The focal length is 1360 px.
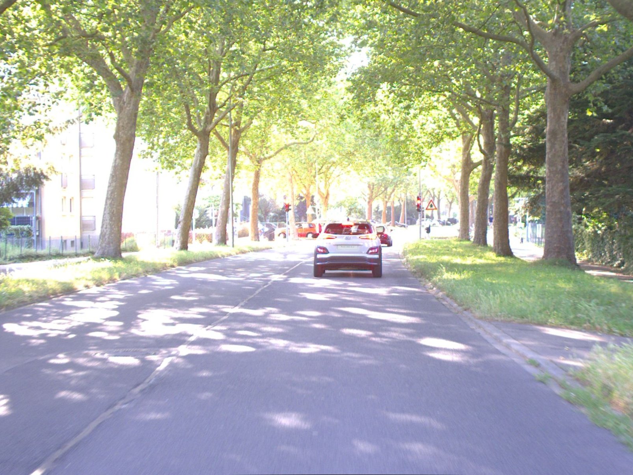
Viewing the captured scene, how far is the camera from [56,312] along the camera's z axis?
77.6 feet

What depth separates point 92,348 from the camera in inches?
674

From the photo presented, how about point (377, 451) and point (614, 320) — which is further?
point (614, 320)

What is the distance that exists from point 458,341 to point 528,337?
128 cm

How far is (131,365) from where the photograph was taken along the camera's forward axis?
48.7ft

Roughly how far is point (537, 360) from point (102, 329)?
7208 mm

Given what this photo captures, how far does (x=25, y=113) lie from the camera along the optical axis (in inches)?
1563

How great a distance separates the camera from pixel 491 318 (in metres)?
20.9

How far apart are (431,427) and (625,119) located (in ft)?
139

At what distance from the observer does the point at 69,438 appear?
10.0 meters

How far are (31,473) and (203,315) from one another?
48.3 feet

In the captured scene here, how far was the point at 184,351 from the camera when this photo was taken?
54.4ft

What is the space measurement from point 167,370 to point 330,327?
630cm

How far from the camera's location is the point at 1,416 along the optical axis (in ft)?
36.3

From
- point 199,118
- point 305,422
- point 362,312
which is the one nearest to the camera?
point 305,422

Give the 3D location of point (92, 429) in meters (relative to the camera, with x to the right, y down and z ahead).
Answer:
(-1.71, 1.46, 10.39)

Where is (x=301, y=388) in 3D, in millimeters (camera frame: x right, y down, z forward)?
(-141, 1414, 12786)

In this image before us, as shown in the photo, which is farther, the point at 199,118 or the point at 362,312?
the point at 199,118

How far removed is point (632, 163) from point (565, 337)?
32436 mm

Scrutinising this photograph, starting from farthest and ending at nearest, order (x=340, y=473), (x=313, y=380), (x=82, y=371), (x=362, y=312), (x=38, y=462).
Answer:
(x=362, y=312) > (x=82, y=371) > (x=313, y=380) > (x=38, y=462) > (x=340, y=473)

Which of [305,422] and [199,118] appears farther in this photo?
[199,118]

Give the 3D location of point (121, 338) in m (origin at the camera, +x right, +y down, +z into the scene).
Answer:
(-2.66, 1.36, 18.47)

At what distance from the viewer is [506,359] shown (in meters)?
15.8
